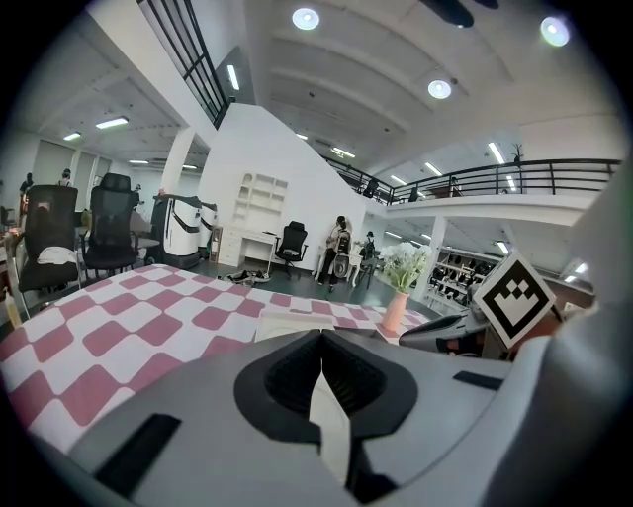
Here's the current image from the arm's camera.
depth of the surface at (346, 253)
About 2.73 m.
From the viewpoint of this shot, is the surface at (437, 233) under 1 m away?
No.
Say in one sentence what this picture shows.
A wide-angle view from a gripper looks across a checkered tablecloth towards a large white room with office chairs, shelves and an upper level with railings.
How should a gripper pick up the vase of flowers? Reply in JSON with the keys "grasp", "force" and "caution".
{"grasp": "close around the body of the vase, below the flowers", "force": "gentle but firm", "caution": "keep it upright and avoid crushing the blooms"}
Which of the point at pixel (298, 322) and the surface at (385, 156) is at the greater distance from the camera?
The surface at (385, 156).
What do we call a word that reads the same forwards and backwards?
It is called a palindrome.
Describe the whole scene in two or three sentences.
In the foreground, a grey gripper with black parts sits in front of a table covered with a pink and white checkered cloth, where a pinkish vase holds pale flowers. Behind it is a bright, high-ceilinged room with black office chairs, a white desk with shelving and someone standing near the middle. A railed upper level runs along part of the room, and a black and white square marker is on the right.
